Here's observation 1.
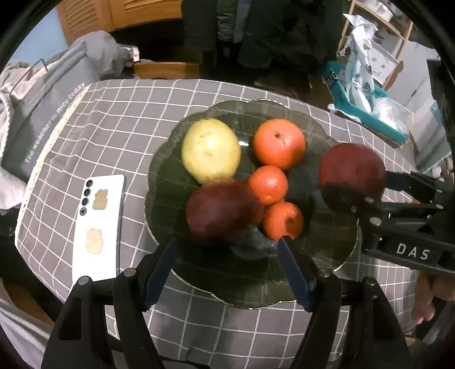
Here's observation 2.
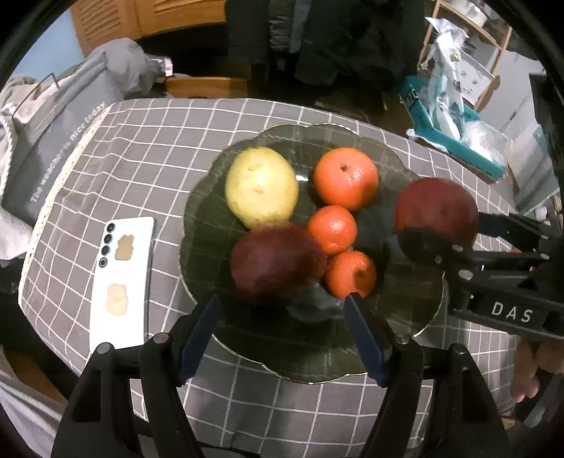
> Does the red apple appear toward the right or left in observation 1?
right
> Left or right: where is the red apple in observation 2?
right
